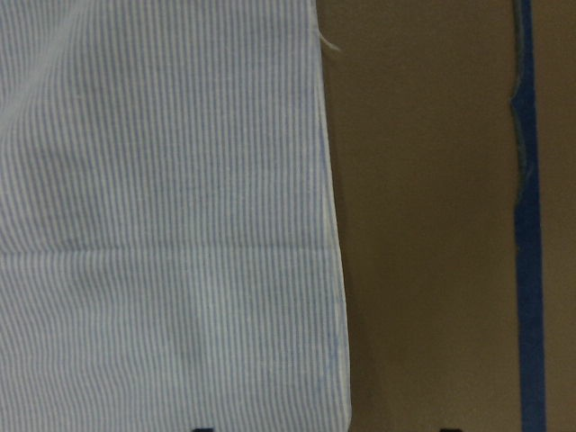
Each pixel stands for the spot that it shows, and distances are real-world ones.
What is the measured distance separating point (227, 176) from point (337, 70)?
5.9cm

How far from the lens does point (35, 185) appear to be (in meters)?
0.155

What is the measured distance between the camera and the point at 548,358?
16.7 cm

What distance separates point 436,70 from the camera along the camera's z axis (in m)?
0.157

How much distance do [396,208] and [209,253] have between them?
7.6cm

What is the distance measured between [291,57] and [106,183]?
85 millimetres

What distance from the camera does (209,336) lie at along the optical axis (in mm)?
170

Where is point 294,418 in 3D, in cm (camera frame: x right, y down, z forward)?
(0.2, 8.5, 17.2)

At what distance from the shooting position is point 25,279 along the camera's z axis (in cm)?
16.4

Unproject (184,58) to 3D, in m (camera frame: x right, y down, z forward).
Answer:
(-0.040, -0.059, 0.158)

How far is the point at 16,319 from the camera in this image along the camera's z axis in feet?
0.558

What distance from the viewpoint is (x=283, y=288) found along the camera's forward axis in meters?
0.167

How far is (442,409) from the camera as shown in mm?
172

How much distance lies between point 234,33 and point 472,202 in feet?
0.368

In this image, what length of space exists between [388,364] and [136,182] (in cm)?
12.5

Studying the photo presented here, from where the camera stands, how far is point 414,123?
0.159m

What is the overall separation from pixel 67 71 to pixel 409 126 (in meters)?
0.131

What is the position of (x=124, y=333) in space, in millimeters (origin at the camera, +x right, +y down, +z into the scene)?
(-67, 49, 170)
